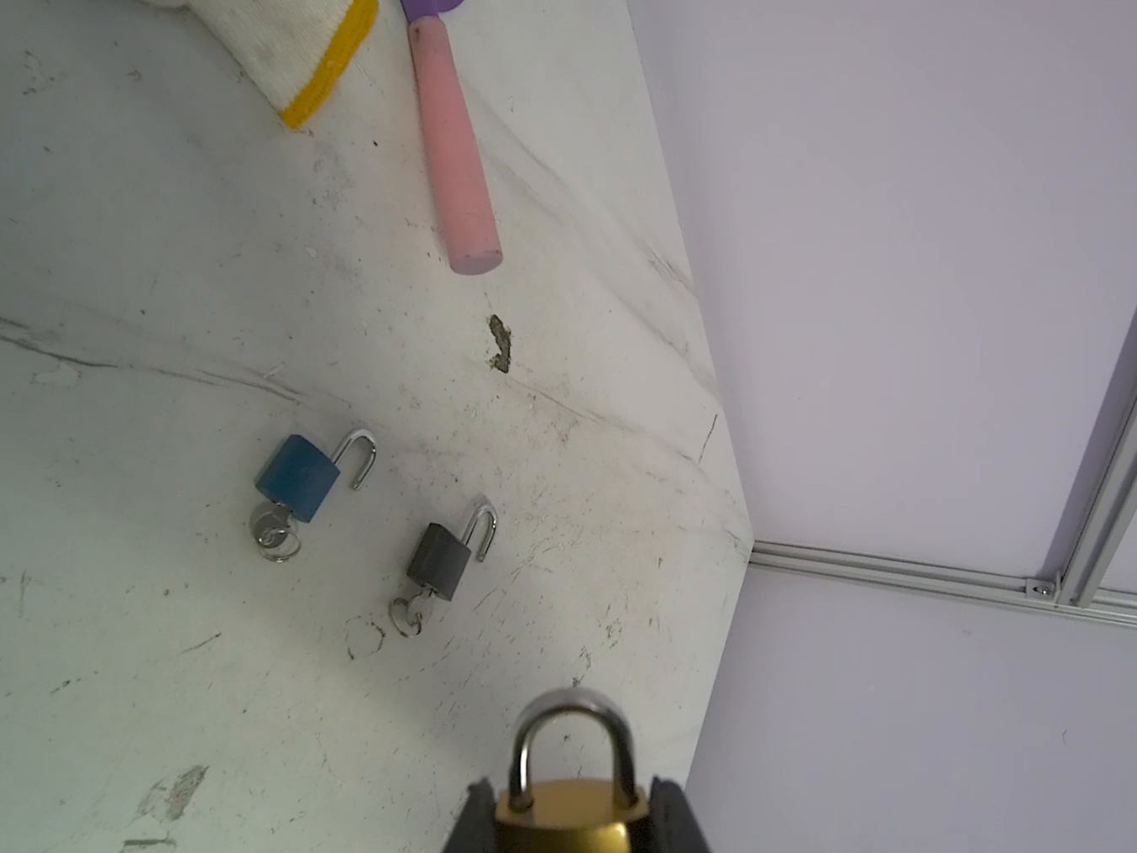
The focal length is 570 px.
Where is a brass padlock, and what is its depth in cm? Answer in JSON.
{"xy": [572, 828], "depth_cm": 7.9}
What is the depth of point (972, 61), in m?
0.39
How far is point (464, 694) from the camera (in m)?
0.34
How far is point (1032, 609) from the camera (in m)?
0.72
